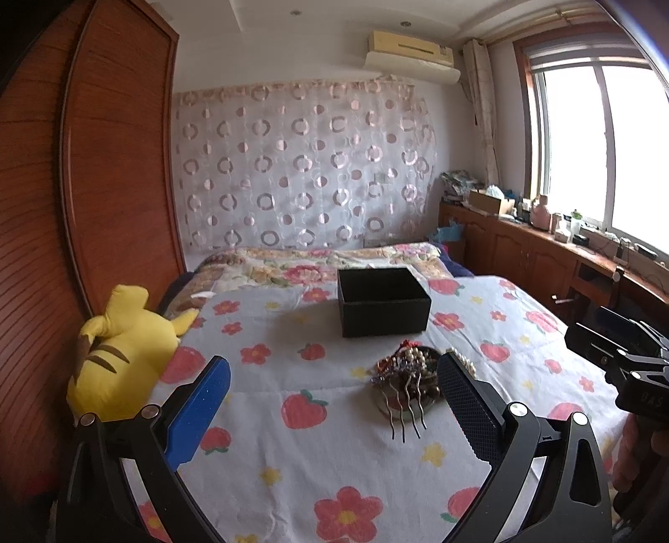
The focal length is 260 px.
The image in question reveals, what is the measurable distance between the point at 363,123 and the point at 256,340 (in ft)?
6.88

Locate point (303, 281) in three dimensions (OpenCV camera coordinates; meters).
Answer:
(-0.141, -0.011, 1.175)

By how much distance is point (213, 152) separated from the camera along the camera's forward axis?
177.1 centimetres

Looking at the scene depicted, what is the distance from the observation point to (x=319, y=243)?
2.25m

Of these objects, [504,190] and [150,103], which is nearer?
[150,103]

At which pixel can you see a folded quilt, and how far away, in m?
(314,263), 1.377 m

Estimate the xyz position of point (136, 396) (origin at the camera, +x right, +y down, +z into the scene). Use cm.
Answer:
(-42.2, 24.0, 38.8)

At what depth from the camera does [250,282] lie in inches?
44.84

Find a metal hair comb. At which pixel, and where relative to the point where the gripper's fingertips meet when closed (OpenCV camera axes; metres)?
(401, 412), offset (0.071, 0.100, 0.109)

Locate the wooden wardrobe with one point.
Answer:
(84,209)

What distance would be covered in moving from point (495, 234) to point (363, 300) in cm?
159.9

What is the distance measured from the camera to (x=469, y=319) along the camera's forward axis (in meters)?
0.40

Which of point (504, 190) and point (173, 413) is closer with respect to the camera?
point (173, 413)

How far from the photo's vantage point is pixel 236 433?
0.706 ft

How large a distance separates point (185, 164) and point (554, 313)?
268.0 centimetres

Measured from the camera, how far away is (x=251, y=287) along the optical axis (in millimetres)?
1094

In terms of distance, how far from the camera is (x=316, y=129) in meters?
1.83

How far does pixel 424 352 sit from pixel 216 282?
1011 mm

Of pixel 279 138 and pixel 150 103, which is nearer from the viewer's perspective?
pixel 150 103

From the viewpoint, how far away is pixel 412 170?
2053 millimetres

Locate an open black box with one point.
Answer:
(382, 300)

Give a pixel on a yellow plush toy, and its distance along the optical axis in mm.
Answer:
(121, 350), 432 mm
